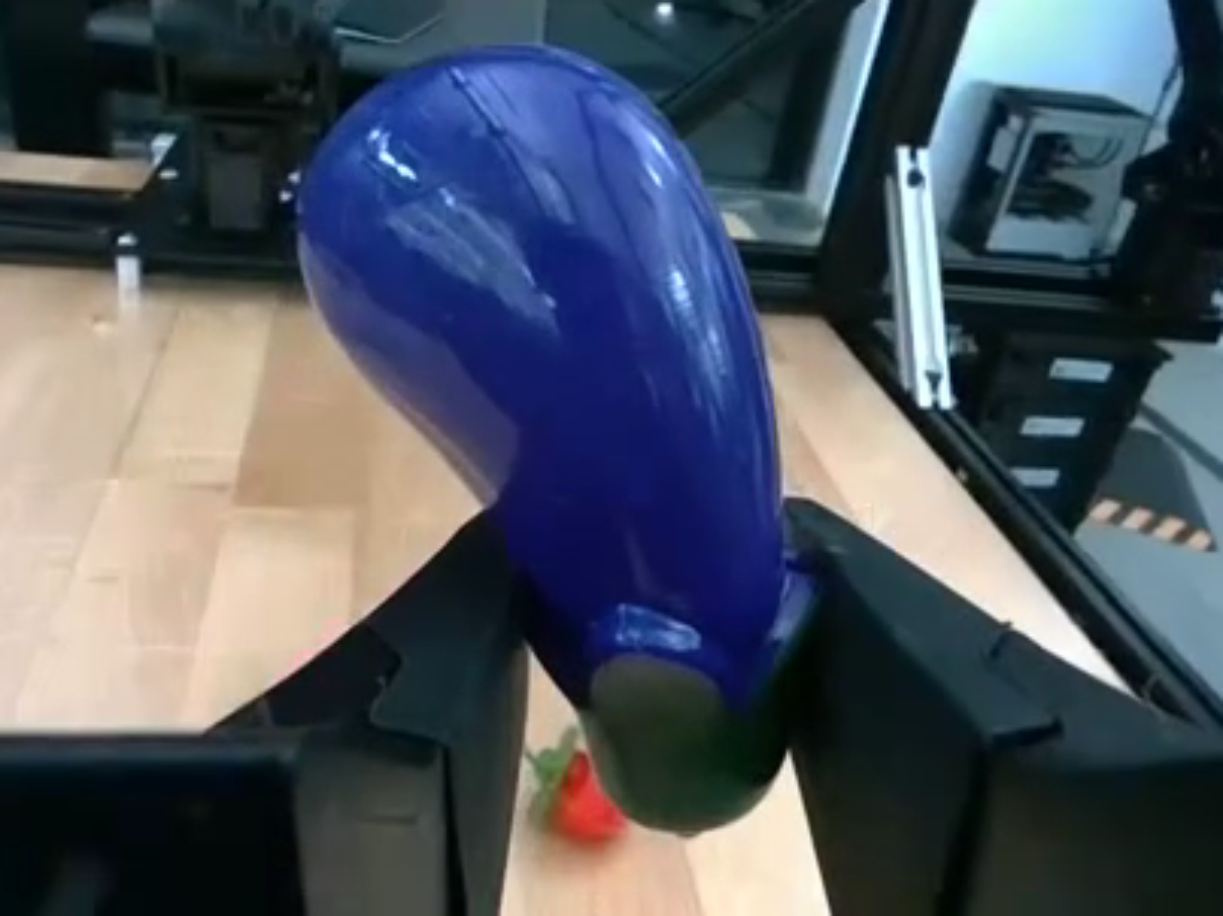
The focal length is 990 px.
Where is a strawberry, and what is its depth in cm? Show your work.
Location: (572, 808)
Endpoints: (543, 753), (592, 841)
Size in the image = √((592 − 543)² + (841 − 753)²) = 101 px
Actual size ≈ 2.8 cm
Depth = focal length × actual size / size in the image = 990 × 2.8 / 101 = 27.4 cm
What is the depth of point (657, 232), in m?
0.081
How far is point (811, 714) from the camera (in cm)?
8.7
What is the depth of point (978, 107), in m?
3.199
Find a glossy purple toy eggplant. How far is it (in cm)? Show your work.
Location: (517, 259)
Endpoints: (407, 72), (777, 685)
Size in the image = √((777 − 407)² + (685 − 72)²) = 716 px
Actual size ≈ 6.3 cm
Depth = focal length × actual size / size in the image = 990 × 6.3 / 716 = 8.7 cm
